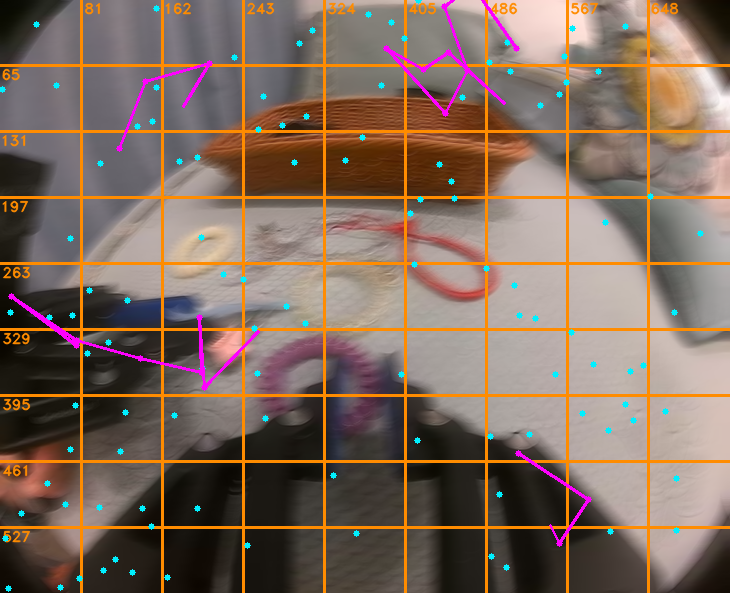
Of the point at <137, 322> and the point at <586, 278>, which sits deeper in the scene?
The point at <586, 278>
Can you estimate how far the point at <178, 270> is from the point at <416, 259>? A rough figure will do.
17cm
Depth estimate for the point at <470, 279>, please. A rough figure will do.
16cm
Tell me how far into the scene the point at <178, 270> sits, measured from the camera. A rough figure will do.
18cm
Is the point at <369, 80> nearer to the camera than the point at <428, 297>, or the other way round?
The point at <428, 297>
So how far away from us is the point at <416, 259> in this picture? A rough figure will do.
17cm
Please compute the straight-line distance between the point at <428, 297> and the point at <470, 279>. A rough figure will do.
3cm
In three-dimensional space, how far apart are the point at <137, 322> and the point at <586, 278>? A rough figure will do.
30cm
